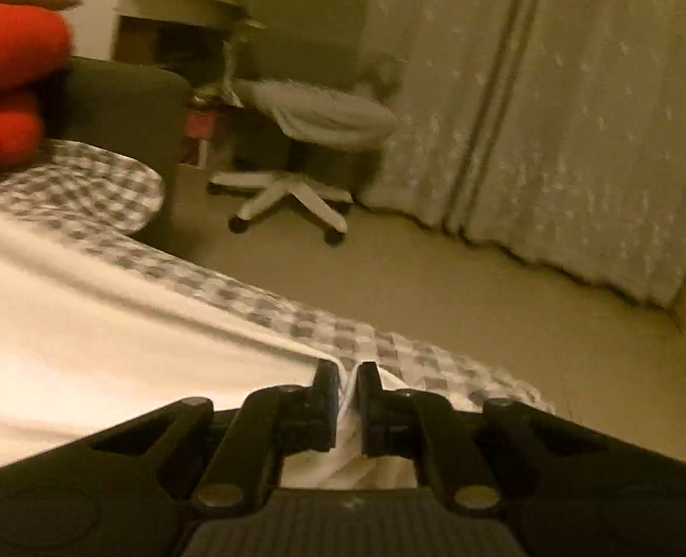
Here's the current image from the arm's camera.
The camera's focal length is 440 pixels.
Going straight from pixel (548, 368) to the checkered bedspread at (253, 297) covers 3.2ft.
Going straight from pixel (357, 198) to pixel (397, 224) covers 0.6ft.
Going straight from pixel (555, 383) to pixel (29, 161) covers 3.9ft.
Going straight from pixel (535, 273) to pixel (338, 26) covers 4.0ft.
The distance between the camera and the checkered bedspread at (253, 297) comes out to 1.1ft.
Judging by eye, pixel (555, 383) is 3.3ft from the camera.
